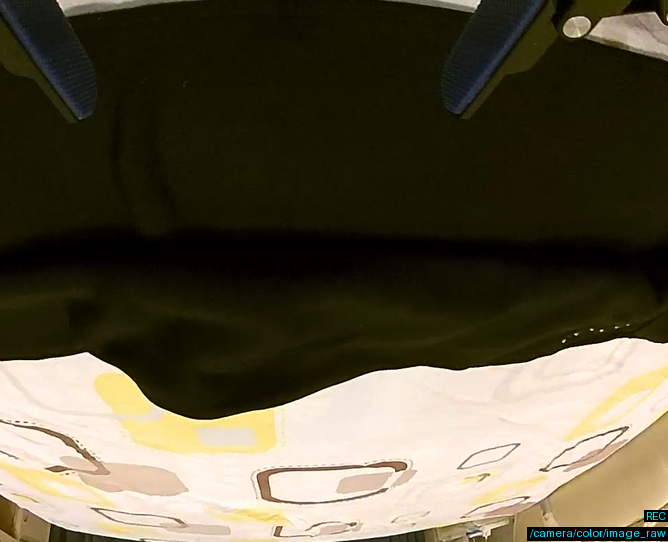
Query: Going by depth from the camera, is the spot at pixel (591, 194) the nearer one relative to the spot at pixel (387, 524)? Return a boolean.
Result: True
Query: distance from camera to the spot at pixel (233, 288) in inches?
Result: 8.6
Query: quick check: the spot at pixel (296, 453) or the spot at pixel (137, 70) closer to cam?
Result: spot at pixel (137, 70)
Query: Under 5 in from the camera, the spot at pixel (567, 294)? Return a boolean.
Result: False
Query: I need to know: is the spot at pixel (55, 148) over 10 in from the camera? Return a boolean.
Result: False
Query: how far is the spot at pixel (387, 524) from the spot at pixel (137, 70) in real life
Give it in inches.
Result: 52.9
